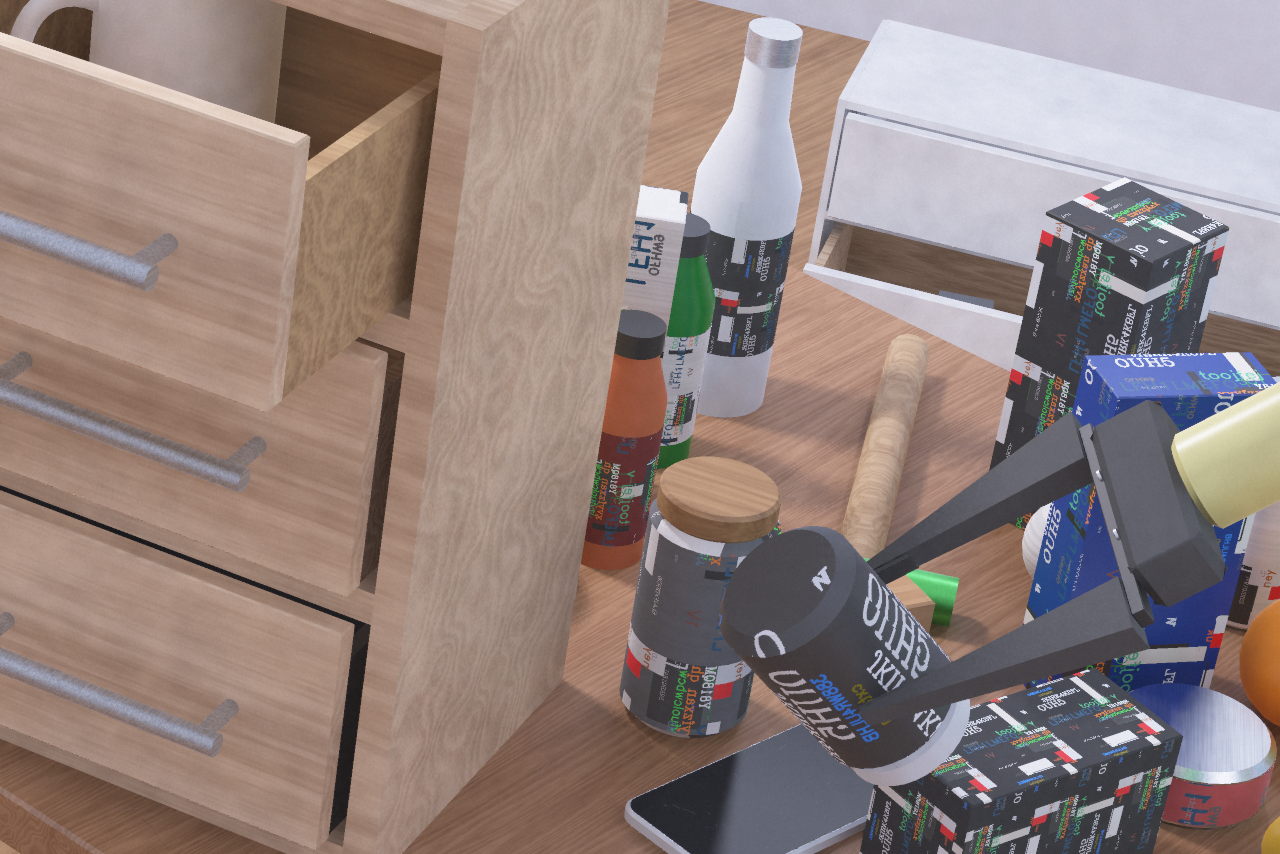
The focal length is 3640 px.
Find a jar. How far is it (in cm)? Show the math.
Pixel: (686, 593)
Opposite edges: (675, 735), (726, 458)
Apparent size = sqrt((726 - 675)**2 + (735 - 458)**2) = 282 px
Actual size ~ 13.9 cm
Distance from the camera = focal length * actual size / apparent size = 3640 * 13.9 / 282 = 179.4 cm
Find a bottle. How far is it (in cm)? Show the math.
Pixel: (628, 445)
Opposite edges: (610, 569), (651, 313)
Apparent size = sqrt((651 - 610)**2 + (569 - 313)**2) = 259 px
Actual size ~ 14.3 cm
Distance from the camera = focal length * actual size / apparent size = 3640 * 14.3 / 259 = 201.0 cm
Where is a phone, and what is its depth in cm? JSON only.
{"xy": [757, 802], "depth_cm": 175.3}
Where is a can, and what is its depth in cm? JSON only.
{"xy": [1212, 756], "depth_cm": 179.5}
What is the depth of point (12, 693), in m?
1.692
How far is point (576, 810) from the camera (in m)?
1.740
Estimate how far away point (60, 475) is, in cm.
162.6
